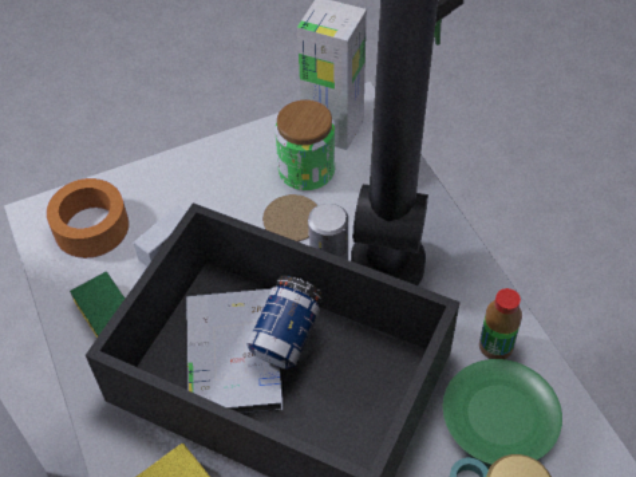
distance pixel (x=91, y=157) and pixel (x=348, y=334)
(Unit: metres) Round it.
1.6 m.
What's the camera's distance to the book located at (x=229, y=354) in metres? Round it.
1.2 m.
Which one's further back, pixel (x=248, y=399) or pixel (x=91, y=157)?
Pixel (x=91, y=157).
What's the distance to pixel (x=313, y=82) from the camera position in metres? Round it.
1.4 m.
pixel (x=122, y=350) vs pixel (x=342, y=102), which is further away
Pixel (x=342, y=102).
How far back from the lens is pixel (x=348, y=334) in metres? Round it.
1.3 m.
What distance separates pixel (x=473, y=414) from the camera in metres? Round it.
1.2 m.
